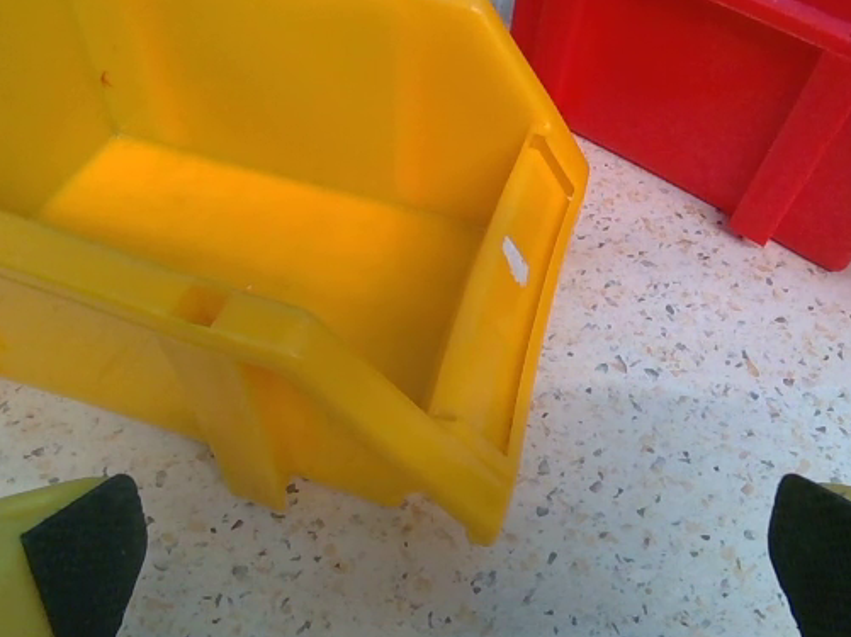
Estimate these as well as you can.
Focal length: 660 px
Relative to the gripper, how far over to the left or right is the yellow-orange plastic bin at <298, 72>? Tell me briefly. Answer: Just about 4.9 centimetres left.
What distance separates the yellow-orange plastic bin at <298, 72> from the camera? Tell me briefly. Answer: Approximately 19.8 centimetres.
